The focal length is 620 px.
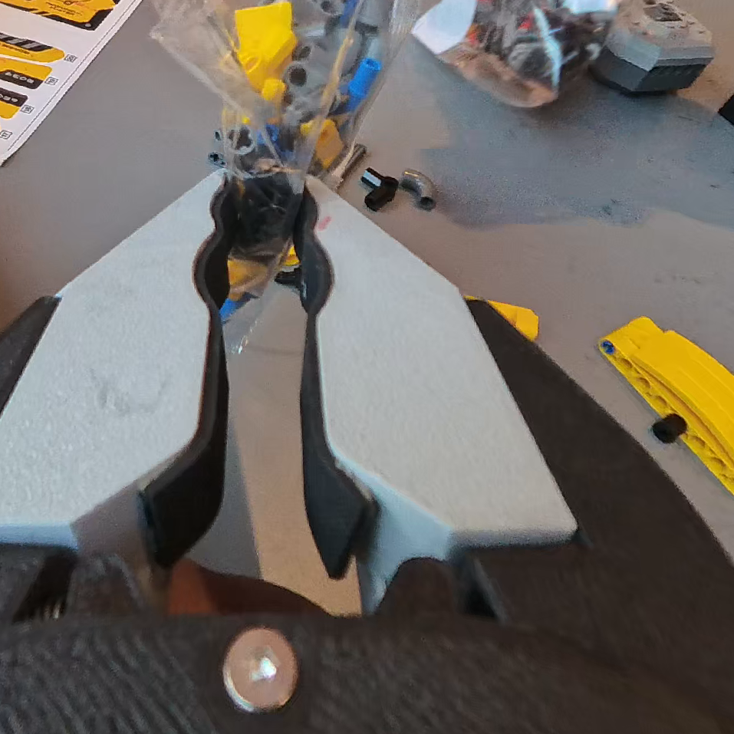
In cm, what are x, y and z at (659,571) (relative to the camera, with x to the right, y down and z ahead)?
(2.7, 1.8, 7.1)

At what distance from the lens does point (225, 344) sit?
0.206 m

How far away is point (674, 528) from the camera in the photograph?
0.246 feet

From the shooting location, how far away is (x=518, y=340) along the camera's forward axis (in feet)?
0.305

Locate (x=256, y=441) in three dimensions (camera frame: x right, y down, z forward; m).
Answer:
(-0.037, 0.021, 0.196)

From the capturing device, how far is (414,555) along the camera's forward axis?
72mm

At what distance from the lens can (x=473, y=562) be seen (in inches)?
2.74

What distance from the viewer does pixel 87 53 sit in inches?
9.81

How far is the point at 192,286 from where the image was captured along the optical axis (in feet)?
0.303

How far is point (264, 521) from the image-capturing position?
18.7cm

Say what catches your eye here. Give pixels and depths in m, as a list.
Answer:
- small bag [528,28]: 0.253 m
- grey table [567,259]: 0.274 m
- curved yellow panel [702,419]: 0.235 m
